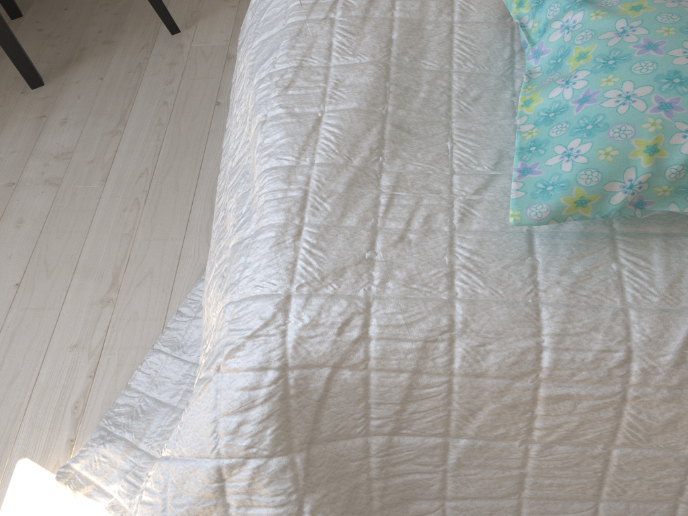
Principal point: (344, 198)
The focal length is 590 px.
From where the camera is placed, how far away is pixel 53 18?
1819 mm

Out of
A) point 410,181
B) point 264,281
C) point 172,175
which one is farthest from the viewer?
point 172,175

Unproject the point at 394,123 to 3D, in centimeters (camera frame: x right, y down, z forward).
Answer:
(6, -9, 72)

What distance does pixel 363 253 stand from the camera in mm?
623

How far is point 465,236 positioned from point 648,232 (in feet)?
0.60

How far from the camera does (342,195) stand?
2.18ft

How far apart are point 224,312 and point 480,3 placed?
53 cm

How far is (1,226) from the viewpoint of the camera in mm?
1347

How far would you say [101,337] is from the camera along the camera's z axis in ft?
3.79

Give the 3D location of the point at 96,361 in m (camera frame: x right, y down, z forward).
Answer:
(-0.47, 0.31, 1.13)

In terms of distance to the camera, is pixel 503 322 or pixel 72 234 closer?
pixel 503 322

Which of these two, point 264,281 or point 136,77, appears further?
point 136,77

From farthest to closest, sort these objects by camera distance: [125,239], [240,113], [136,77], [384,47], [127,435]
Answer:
[136,77], [125,239], [127,435], [240,113], [384,47]

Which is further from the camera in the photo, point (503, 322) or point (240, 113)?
point (240, 113)

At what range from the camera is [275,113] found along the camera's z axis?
76 cm

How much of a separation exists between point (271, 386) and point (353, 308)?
112 mm

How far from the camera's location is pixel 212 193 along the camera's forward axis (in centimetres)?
135

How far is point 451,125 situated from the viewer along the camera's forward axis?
2.39 feet

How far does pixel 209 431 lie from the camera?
1.98ft

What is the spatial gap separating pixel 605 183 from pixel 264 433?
15.9 inches

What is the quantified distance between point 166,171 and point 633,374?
1.11 m

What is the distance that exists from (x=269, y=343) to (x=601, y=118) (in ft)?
1.28

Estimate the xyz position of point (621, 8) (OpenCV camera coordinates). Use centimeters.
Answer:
(29, -20, 62)
